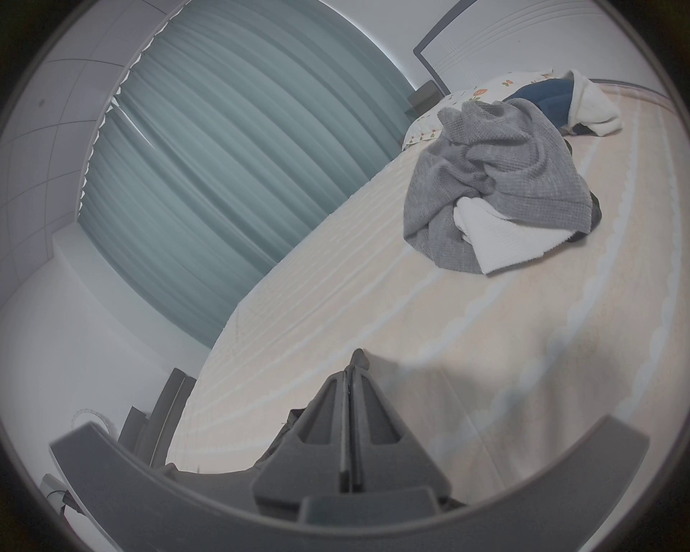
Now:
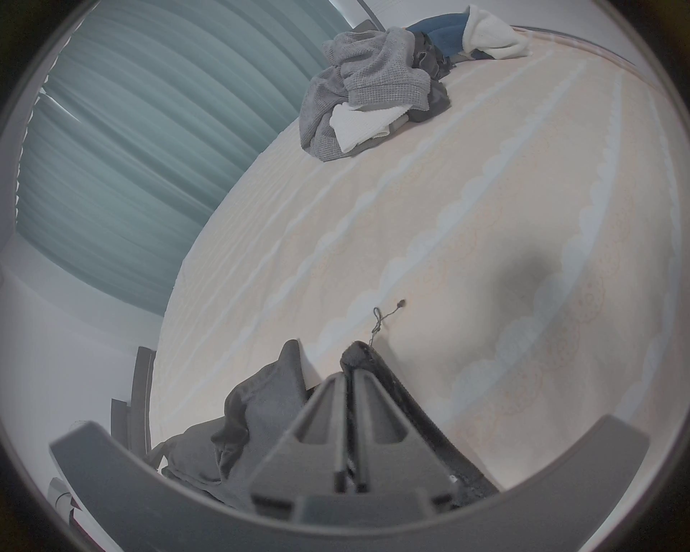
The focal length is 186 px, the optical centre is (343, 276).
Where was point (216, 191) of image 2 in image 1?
[282, 245]
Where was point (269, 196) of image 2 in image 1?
[356, 288]
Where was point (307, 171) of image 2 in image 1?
[414, 273]
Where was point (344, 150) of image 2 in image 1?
[486, 271]
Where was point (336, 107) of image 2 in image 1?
[463, 200]
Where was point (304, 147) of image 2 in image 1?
[407, 236]
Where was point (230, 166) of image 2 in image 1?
[299, 223]
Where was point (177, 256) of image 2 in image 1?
[233, 297]
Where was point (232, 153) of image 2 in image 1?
[301, 210]
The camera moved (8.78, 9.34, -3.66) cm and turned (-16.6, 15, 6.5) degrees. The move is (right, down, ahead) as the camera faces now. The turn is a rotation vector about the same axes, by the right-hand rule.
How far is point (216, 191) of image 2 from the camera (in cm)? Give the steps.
Match in image 1: (282, 245)
Lens distortion: too large to triangulate
Depth ~ 115.0 cm
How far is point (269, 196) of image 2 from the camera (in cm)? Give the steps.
Match in image 1: (356, 288)
Lens distortion: too large to triangulate
Depth ~ 35.1 cm
